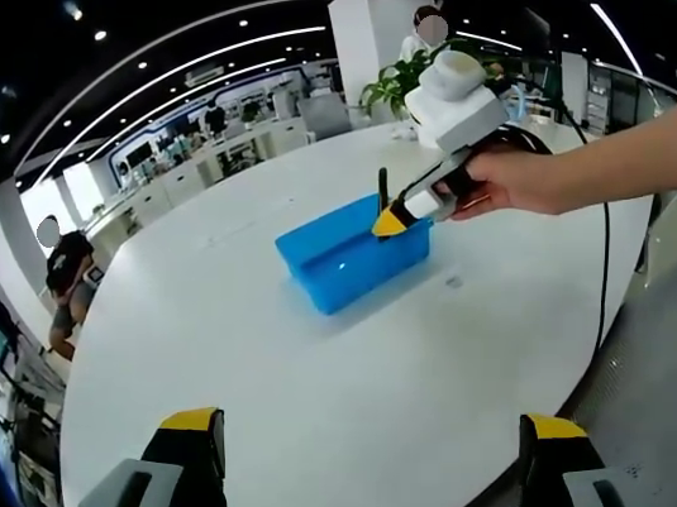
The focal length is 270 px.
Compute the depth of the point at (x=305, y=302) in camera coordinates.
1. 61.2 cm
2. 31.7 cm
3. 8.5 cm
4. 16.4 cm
2. 31.7 cm
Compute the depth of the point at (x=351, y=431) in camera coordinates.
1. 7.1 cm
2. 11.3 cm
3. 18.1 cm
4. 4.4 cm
3. 18.1 cm
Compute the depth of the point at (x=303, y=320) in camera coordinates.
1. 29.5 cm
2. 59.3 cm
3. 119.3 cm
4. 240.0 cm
1. 29.5 cm
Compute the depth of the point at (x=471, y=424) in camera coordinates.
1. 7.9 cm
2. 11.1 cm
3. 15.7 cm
3. 15.7 cm
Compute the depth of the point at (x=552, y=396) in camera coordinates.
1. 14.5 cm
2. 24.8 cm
1. 14.5 cm
